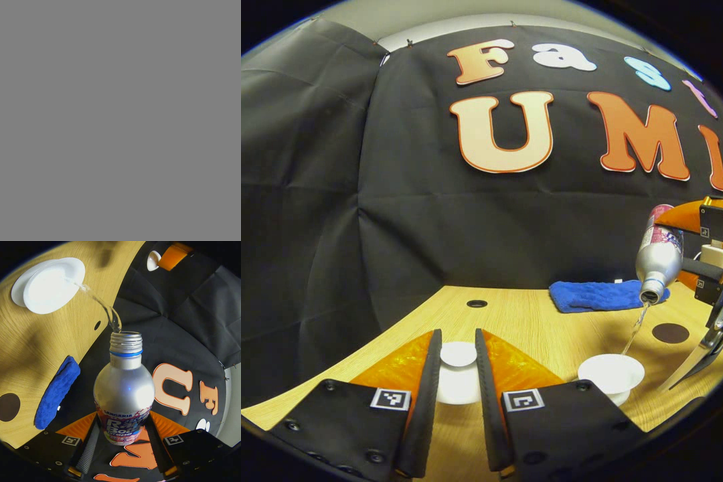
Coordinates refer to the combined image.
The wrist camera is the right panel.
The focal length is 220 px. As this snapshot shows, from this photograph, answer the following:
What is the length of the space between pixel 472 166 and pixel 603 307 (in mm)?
579

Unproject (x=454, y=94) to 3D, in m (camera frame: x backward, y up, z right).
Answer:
(-0.566, 0.568, -0.074)

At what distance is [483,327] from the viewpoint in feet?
1.387

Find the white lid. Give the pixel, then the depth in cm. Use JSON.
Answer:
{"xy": [458, 375], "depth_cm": 9.3}

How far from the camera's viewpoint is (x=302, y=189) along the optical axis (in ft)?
1.227

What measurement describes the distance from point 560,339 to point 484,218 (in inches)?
17.17

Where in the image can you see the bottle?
(658,254)

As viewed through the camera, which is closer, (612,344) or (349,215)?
(612,344)

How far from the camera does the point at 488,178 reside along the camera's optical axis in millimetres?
611

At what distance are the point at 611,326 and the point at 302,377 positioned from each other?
2.566ft

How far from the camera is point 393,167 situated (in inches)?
24.46

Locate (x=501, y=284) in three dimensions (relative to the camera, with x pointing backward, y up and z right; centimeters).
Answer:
(-69.3, -16.4, 6.5)

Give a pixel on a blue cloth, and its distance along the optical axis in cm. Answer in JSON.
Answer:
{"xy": [598, 295], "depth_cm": 50.9}

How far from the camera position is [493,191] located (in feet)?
2.032

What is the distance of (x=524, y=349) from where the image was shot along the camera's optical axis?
32.7 cm

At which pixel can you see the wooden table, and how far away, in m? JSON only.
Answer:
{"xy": [534, 328], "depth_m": 0.413}

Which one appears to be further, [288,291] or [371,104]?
[371,104]

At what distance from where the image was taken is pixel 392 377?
0.075 m

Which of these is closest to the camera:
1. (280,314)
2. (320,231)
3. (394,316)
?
(280,314)

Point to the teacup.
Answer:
[611,375]

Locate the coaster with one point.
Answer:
[670,332]

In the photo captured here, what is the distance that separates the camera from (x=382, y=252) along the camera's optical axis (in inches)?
25.97

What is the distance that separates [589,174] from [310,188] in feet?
2.512
